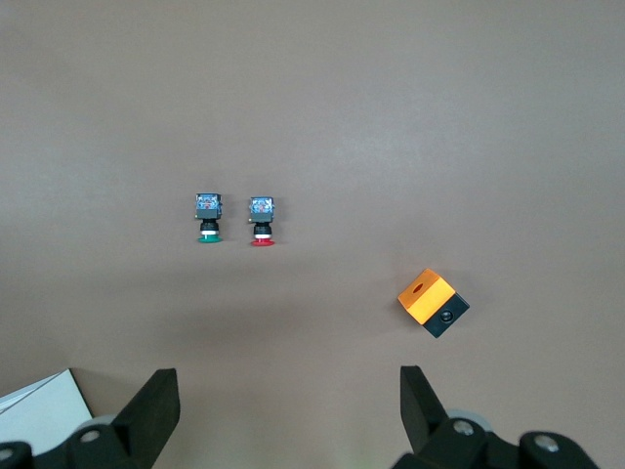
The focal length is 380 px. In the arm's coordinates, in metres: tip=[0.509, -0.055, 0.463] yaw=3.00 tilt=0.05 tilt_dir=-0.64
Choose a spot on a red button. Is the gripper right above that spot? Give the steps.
Red button: pixel (260, 220)
Going straight down, the gripper lands at: (318, 246)
Gap right in the picture ≈ -0.091 m
Gap up in the picture ≈ 0.046 m
Picture right, in the arm's axes = (cos(yaw), sin(yaw)) = (cos(3.00), sin(3.00)) = (-0.990, 0.141)
Picture up, in the arm's axes = (-sin(yaw), cos(yaw)) = (-0.141, -0.990)
Move = gap right * picture right + gap up * picture up = -0.091 * (-0.990, 0.141) + 0.046 * (-0.141, -0.990) = (0.084, -0.058) m
Target = tip + move = (0.509, -0.055) + (0.084, -0.058) = (0.593, -0.113) m
Distance to move = sqrt(0.084^2 + (-0.058)^2) = 0.102 m
Lined up (within 0.02 m)? 0.102 >= 0.02, so no
